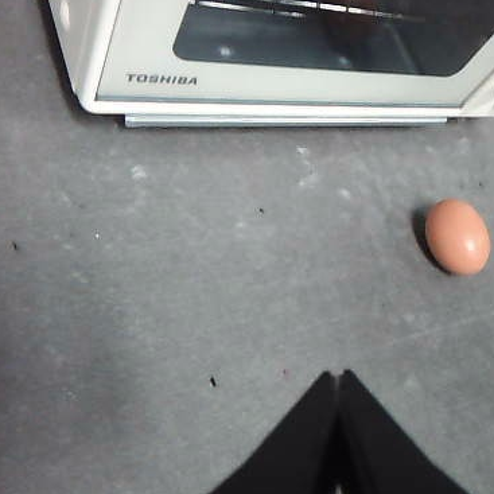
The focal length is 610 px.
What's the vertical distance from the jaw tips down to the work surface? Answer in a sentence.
The tips are 8.3 inches up.
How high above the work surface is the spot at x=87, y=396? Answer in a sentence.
It's 0.0 inches up.
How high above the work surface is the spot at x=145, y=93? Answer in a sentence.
Its height is 1.7 inches.
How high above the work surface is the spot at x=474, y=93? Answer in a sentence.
It's 2.1 inches up.
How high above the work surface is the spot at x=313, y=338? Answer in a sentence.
Its height is 0.0 inches.
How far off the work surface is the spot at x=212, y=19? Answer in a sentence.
Its height is 4.1 inches.
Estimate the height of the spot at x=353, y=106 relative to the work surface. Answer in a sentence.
Its height is 1.3 inches.
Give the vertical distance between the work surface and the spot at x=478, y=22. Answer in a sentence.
It's 4.8 inches up.
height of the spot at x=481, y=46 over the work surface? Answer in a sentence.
It's 4.0 inches up.
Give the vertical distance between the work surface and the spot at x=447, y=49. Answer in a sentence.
It's 3.8 inches up.
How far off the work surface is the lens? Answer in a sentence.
The camera is at 12.5 inches.
